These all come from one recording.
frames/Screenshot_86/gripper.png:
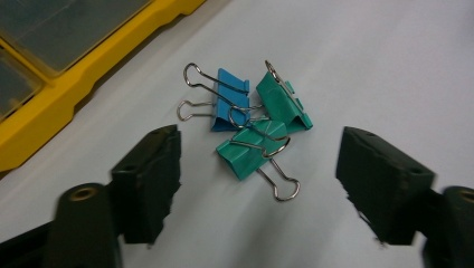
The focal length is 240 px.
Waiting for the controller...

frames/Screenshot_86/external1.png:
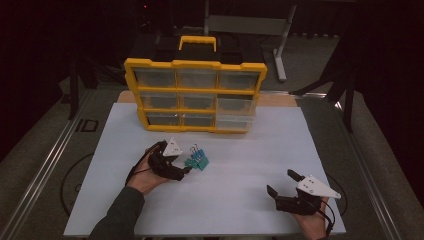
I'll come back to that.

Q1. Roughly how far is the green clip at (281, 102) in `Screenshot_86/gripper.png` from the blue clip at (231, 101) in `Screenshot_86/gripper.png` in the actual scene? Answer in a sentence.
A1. The estimated distance from the blue clip at (231, 101) in `Screenshot_86/gripper.png` to the green clip at (281, 102) in `Screenshot_86/gripper.png` is 3.5 cm.

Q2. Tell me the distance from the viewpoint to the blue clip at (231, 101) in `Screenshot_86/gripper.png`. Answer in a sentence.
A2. Relative to the camera, the blue clip at (231, 101) in `Screenshot_86/gripper.png` sits at a depth of 17.0 cm.

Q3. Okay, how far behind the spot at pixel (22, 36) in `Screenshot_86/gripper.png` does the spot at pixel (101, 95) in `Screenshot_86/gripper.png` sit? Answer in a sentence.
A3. The camera's distance to the spot at pixel (101, 95) in `Screenshot_86/gripper.png` is greater than its distance to the spot at pixel (22, 36) in `Screenshot_86/gripper.png` by 5.0 cm.

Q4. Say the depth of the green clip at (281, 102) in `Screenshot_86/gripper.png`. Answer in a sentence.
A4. The camera sees the green clip at (281, 102) in `Screenshot_86/gripper.png` at a depth of 15.7 cm.

